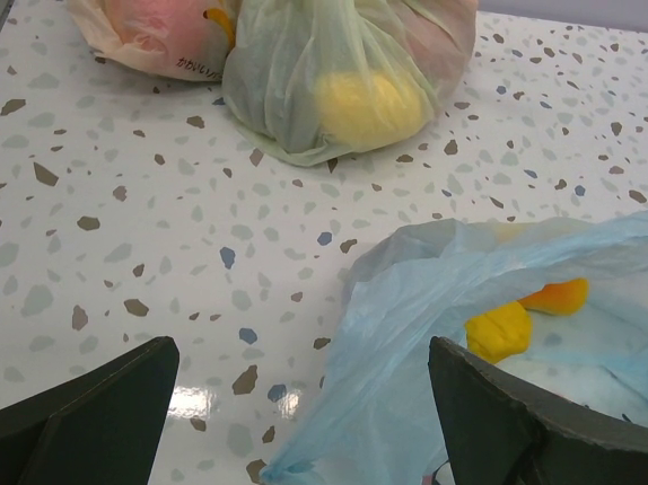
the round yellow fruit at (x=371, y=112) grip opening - 6.6 cm
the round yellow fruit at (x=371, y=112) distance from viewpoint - 37.2 cm
